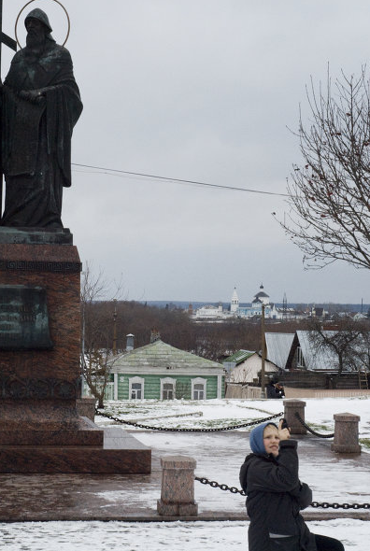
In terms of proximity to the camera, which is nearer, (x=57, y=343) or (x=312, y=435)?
(x=57, y=343)

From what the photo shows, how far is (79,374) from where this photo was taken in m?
10.9

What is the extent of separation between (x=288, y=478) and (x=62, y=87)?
7.38 meters

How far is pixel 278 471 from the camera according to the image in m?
5.55

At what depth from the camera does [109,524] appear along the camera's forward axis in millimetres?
7909

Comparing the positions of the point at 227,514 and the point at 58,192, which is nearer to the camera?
the point at 227,514

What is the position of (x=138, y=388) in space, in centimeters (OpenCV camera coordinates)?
(-209, 512, 4458)

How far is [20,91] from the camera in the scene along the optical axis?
11.8m

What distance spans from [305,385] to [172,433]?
35149mm

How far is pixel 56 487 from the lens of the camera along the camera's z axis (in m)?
9.43

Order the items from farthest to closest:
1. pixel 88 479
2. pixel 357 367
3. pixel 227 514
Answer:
pixel 357 367, pixel 88 479, pixel 227 514

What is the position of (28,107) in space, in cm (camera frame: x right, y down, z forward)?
(-186, -199, 1167)

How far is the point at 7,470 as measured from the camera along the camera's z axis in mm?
10147

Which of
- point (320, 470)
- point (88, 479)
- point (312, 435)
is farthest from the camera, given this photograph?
point (312, 435)

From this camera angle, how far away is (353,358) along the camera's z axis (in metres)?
60.8

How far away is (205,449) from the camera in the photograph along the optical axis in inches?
553

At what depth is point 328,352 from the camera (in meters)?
60.8

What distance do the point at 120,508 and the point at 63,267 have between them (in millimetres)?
3462

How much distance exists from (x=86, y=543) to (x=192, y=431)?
9904mm

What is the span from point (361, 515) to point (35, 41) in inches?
269

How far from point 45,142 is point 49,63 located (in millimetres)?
979

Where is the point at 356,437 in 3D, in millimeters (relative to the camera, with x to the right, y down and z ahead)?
(2446, 2312, 14128)

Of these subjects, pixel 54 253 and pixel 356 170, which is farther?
pixel 356 170
